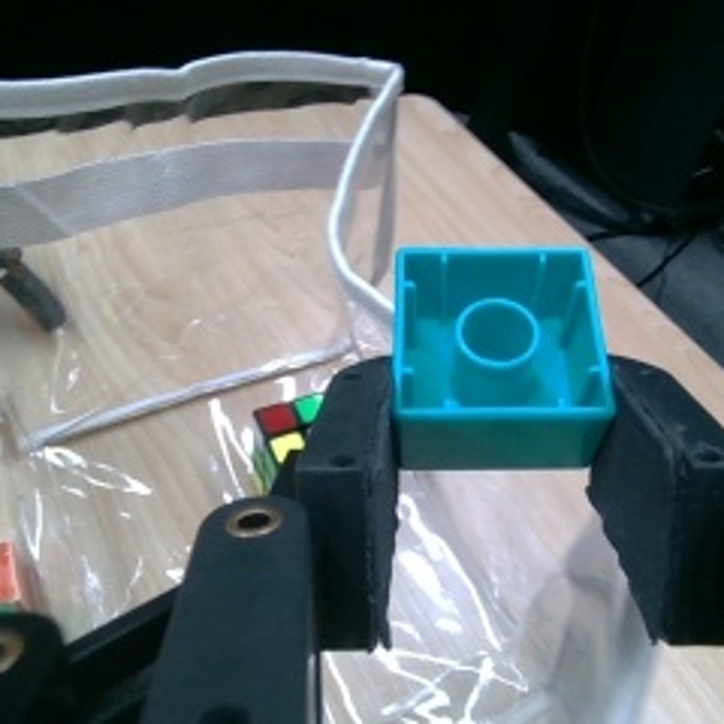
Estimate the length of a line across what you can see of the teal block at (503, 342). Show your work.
Actual size ≈ 3.4 cm
Edges: (503, 248), (503, 466)
Apparent size = 466 - 248 = 218 px
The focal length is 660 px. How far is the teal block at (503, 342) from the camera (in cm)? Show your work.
Depth = focal length * actual size / apparent size = 660 * 3.4 / 218 = 10.3 cm
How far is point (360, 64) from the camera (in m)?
0.26
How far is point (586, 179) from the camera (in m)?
1.81
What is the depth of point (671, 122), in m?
1.59
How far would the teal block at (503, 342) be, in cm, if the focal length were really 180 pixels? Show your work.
Depth = focal length * actual size / apparent size = 180 * 3.4 / 218 = 2.8 cm
